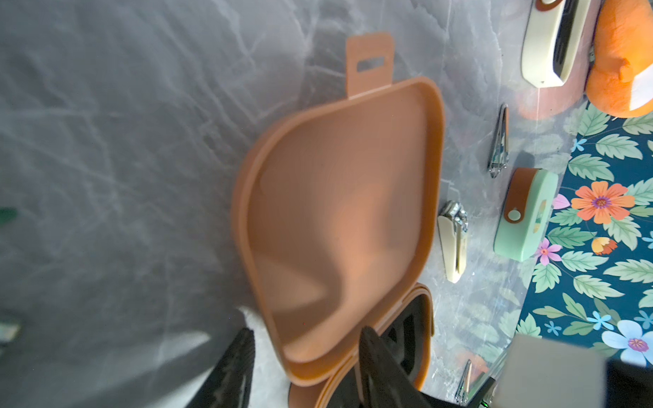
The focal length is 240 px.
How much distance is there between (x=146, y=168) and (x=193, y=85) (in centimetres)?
2.5

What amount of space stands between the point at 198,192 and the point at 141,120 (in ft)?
0.08

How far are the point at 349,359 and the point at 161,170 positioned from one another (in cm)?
11.8

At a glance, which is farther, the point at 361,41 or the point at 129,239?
the point at 361,41

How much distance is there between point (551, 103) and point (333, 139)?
1.341 ft

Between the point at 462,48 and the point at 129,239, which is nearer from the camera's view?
the point at 129,239

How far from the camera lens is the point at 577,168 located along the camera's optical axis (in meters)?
0.59

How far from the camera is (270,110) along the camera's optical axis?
0.08m

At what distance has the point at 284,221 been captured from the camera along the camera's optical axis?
9.1 cm

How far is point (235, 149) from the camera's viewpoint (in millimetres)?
77

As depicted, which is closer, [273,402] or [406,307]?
[273,402]

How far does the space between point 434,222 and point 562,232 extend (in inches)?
25.89

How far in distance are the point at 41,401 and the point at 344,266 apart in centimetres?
10.6

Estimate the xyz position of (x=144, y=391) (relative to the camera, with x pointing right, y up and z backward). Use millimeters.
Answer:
(-60, -58, -74)

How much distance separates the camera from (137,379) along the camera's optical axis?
71mm

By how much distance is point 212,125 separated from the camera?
0.07m

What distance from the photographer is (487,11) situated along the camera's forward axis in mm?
168

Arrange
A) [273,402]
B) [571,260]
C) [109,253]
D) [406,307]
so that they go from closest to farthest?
1. [109,253]
2. [273,402]
3. [406,307]
4. [571,260]

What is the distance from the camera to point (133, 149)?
6.0 centimetres

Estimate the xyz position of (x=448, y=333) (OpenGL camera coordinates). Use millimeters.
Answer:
(134, -134, -271)

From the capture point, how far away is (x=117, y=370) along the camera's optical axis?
0.07 m

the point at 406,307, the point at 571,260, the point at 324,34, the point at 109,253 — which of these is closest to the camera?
the point at 109,253

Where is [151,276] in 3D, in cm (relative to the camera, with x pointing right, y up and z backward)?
(-5.3, -2.1, -6.8)
